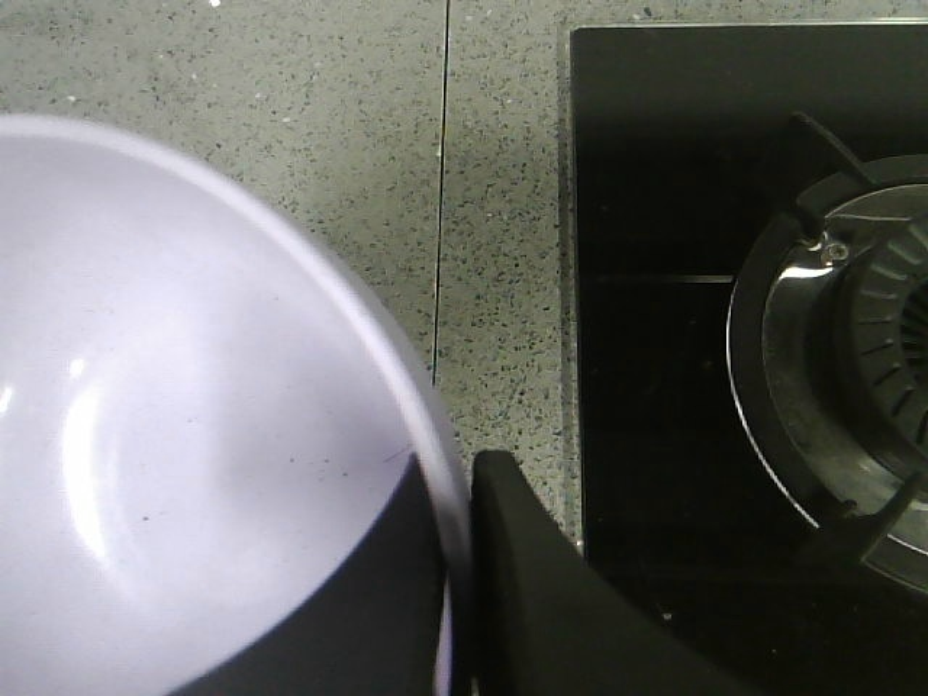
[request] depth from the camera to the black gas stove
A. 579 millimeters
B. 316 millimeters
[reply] B.
